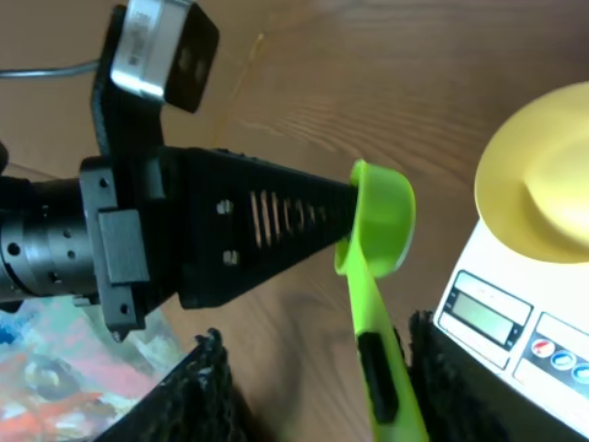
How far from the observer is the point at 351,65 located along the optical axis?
0.60m

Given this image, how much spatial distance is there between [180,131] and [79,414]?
75.7 cm

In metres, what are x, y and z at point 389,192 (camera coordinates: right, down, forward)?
(0.035, -0.011, 0.145)

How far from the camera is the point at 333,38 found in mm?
661

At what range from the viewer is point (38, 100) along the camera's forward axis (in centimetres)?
75.7

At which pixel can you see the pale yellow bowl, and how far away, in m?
(585, 155), 0.268 m

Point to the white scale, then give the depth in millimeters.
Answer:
[530, 332], 286 millimeters

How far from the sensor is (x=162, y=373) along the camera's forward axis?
3.586ft

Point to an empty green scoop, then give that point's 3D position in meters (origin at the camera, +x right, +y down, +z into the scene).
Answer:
[383, 210], at (0.032, -0.004, 0.143)

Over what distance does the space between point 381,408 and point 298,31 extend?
799 millimetres

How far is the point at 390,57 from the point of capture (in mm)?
530

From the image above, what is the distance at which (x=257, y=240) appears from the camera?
0.17 metres

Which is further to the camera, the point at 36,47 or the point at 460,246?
the point at 36,47

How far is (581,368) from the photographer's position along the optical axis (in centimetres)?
25.6

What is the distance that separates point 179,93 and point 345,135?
413 millimetres

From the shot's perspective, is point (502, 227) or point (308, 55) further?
point (308, 55)

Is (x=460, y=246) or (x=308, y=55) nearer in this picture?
(x=460, y=246)

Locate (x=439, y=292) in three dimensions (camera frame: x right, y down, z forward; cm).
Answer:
(13.9, 6.9, 37.6)

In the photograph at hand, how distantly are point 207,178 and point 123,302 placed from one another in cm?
5.6

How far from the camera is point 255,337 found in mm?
587
